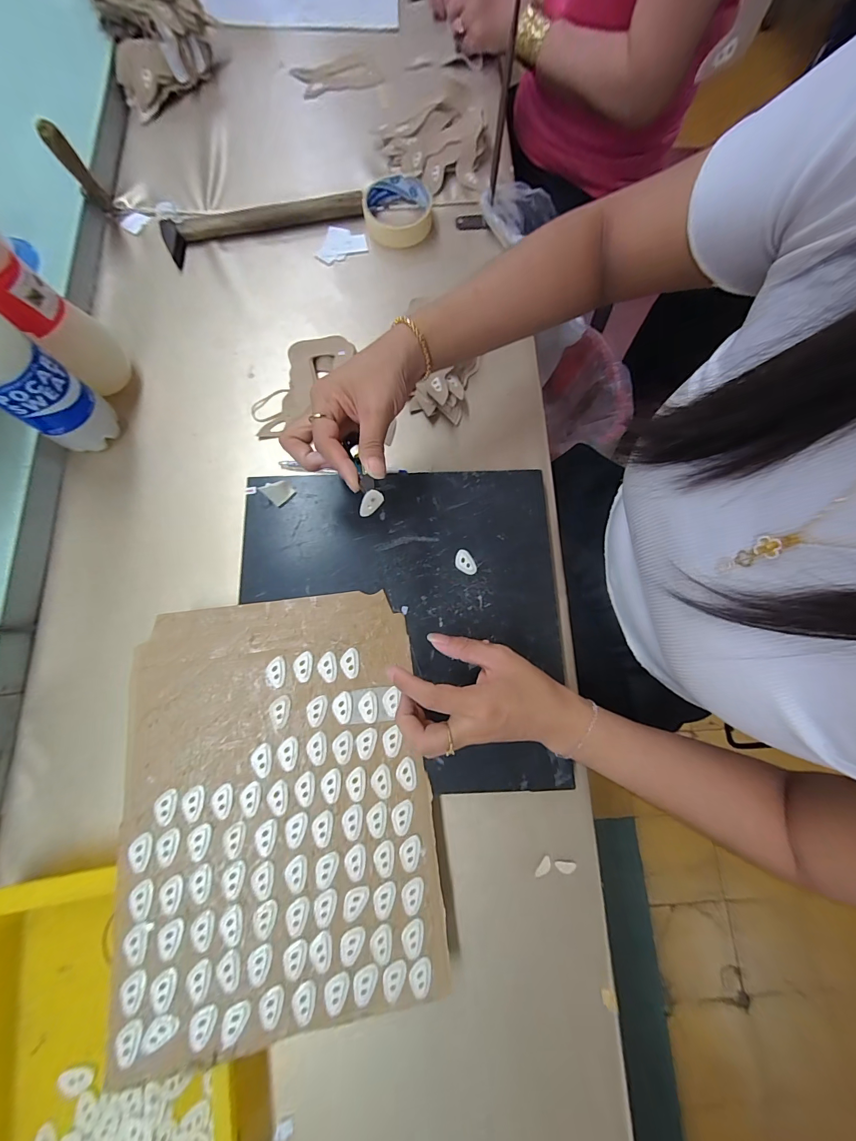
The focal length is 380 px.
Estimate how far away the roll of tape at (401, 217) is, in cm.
48.9
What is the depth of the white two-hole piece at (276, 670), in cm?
33.7
